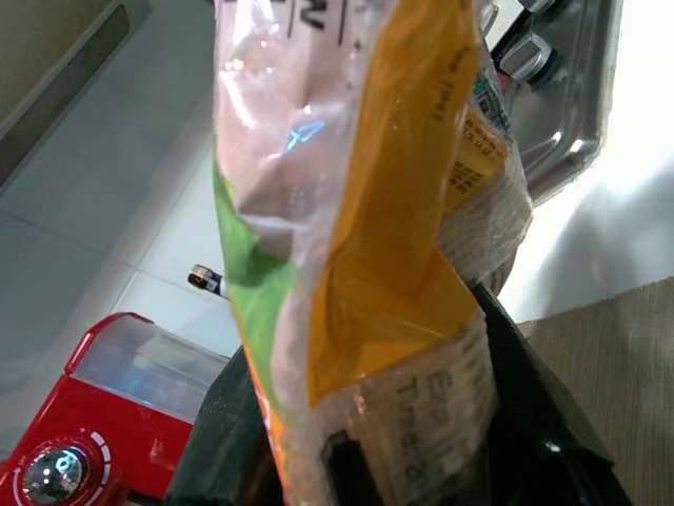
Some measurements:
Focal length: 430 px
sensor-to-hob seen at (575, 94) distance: 254 mm
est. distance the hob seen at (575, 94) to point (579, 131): 34 mm
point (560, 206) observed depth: 236 mm
